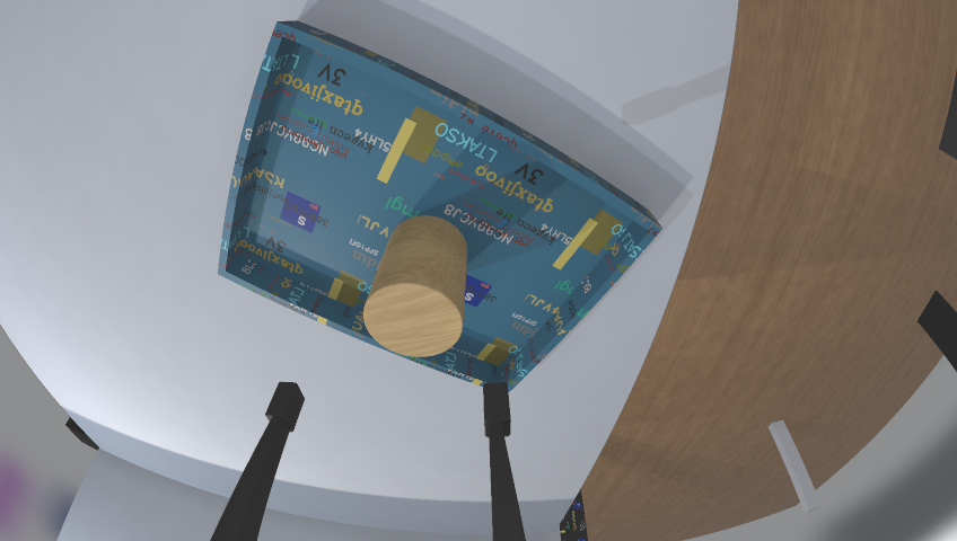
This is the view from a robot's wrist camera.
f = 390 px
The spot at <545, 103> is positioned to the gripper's right.
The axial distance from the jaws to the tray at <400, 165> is 127 mm.
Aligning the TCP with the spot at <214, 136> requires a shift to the left.
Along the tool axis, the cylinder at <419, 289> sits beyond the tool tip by 57 mm.
